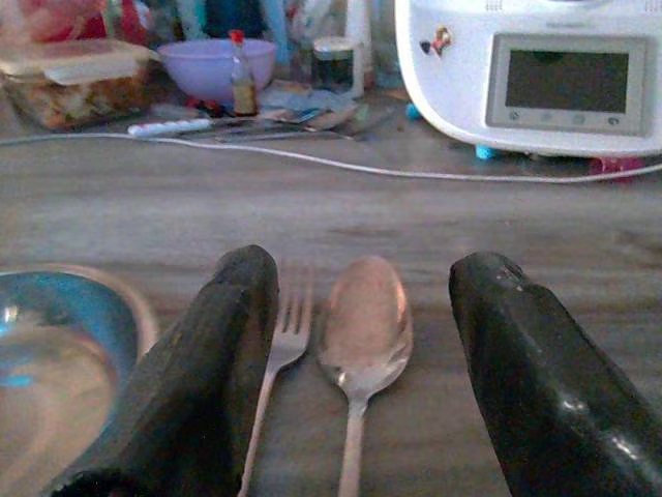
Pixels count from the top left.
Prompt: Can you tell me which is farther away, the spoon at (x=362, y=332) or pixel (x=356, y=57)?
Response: pixel (x=356, y=57)

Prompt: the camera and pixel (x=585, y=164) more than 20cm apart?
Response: Yep.

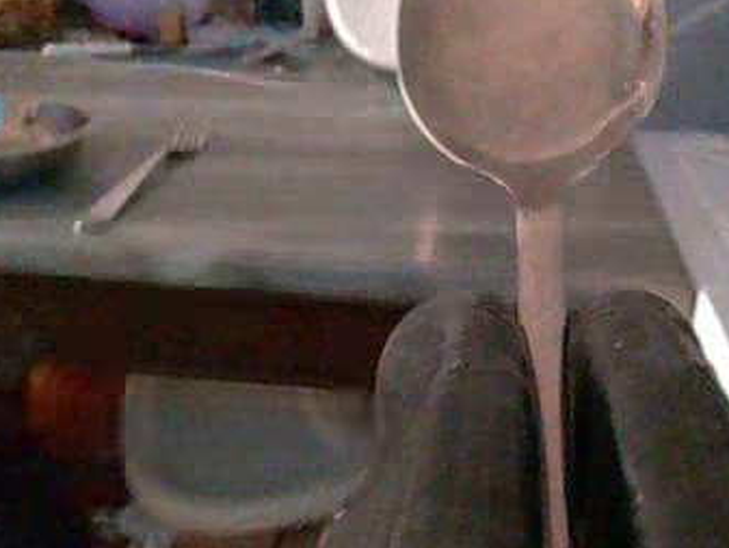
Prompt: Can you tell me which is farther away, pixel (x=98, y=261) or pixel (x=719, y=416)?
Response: pixel (x=98, y=261)

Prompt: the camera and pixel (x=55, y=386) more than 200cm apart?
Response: Nope.

